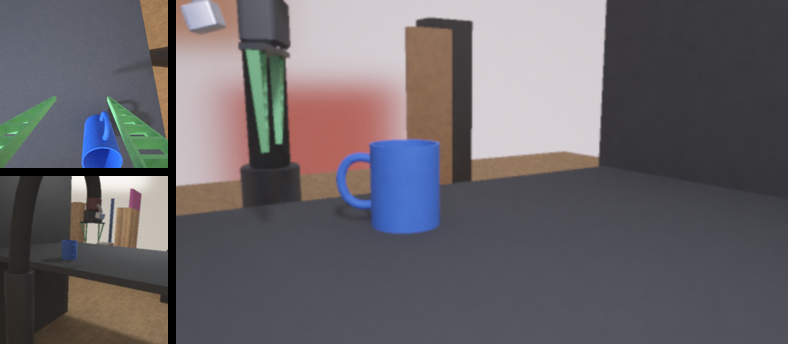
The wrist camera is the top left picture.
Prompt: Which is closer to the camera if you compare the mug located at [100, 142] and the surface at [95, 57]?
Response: In this photo, of the mug located at [100, 142] and the surface at [95, 57], the one closer to the camera is the mug located at [100, 142].

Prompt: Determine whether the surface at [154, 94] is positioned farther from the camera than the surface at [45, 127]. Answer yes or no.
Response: no

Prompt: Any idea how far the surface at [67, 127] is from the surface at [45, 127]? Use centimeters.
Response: The surface at [67, 127] and the surface at [45, 127] are 6.2cm apart.

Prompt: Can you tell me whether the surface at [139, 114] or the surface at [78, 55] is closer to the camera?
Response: Weighing the surface at [139, 114] against the surface at [78, 55] for camera distance, the nearer is the surface at [78, 55].

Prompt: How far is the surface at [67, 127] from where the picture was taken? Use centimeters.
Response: The surface at [67, 127] is at a depth of 24.5cm.

